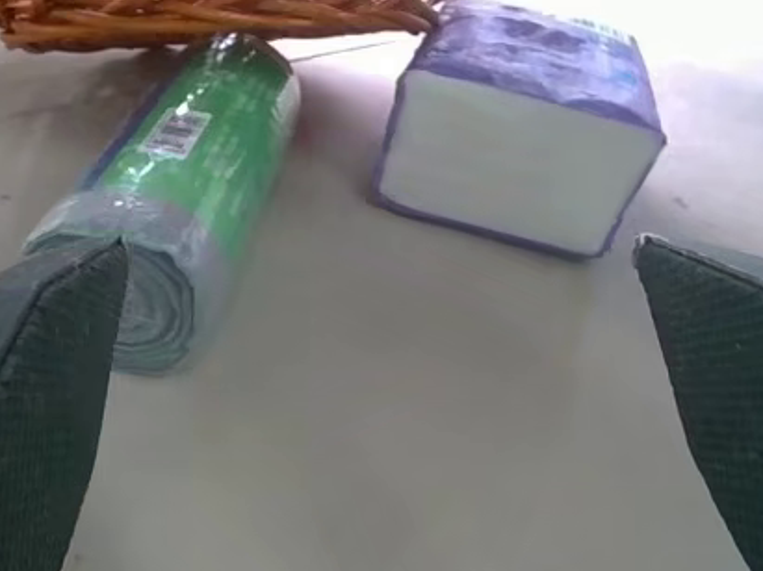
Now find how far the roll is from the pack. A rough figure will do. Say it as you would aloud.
Twelve centimetres
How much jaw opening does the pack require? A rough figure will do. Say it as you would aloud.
Nine centimetres
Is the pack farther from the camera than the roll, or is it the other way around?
The pack
